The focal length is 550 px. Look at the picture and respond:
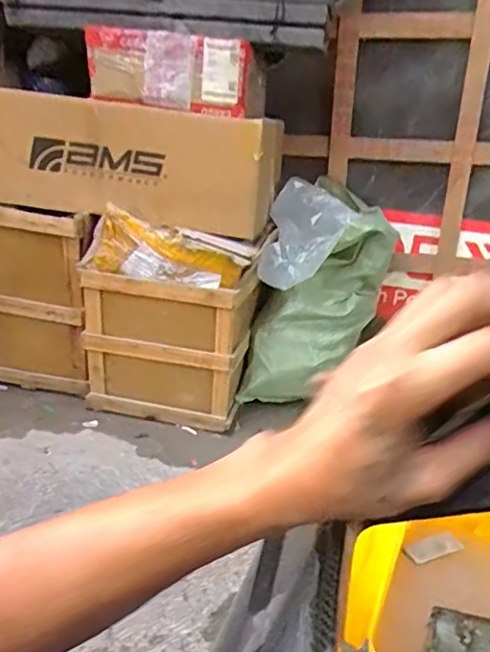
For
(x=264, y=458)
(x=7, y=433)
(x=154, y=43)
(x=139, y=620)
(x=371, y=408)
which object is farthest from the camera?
(x=7, y=433)

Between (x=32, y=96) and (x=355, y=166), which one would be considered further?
(x=355, y=166)

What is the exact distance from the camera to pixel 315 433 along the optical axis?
10.33 inches

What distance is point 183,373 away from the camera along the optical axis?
1837 mm

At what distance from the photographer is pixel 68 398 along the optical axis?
202.6cm

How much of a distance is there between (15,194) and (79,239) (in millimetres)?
272

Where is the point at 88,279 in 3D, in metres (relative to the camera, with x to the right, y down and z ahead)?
(-0.494, -0.137, 1.814)

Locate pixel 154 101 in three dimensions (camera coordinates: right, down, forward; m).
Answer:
(-0.254, -0.631, 1.694)

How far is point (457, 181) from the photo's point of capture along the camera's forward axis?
2114 mm

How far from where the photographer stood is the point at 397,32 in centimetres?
198.4

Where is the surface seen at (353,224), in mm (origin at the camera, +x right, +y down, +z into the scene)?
(368, -330, 1900)

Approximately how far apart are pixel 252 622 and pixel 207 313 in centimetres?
142.1

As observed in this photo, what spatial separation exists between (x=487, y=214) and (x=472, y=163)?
20.3 centimetres

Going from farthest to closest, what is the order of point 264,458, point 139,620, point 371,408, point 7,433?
1. point 7,433
2. point 139,620
3. point 264,458
4. point 371,408

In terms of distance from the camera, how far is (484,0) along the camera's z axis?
1906 millimetres

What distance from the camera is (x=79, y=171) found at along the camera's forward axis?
1.794 m

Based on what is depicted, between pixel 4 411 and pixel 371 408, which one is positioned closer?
pixel 371 408

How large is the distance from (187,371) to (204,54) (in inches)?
35.67

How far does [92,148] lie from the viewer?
1.720m

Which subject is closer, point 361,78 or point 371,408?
point 371,408

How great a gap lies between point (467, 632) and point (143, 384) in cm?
168.5

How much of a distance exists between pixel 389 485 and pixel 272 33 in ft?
5.333

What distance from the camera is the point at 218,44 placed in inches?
62.94
